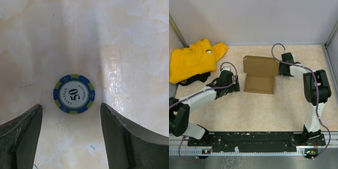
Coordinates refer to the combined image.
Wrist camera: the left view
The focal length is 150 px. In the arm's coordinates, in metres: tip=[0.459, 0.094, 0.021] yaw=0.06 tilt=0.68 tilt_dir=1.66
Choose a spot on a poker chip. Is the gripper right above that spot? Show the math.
Poker chip: pixel (74, 93)
Where the gripper would land: (71, 105)
Offset right in the image ≈ 0.002 m
Offset up in the image ≈ 0.013 m
Image right, in the arm's axes = (cos(yaw), sin(yaw)) = (cos(0.06), sin(0.06)) = (0.998, 0.060)
Image up, in the arm's axes = (-sin(yaw), cos(yaw)) = (-0.060, 0.998)
Move = offset right × image right + offset up × image up = 0.002 × (0.998, 0.060) + 0.013 × (-0.060, 0.998) = (0.001, 0.013) m
New position = tip + move = (0.459, 0.094) + (0.001, 0.013) = (0.460, 0.107) m
Distance to move = √(0.001² + 0.013²) = 0.013 m
Lined up (within 0.02 m)? 0.013 < 0.02, so yes
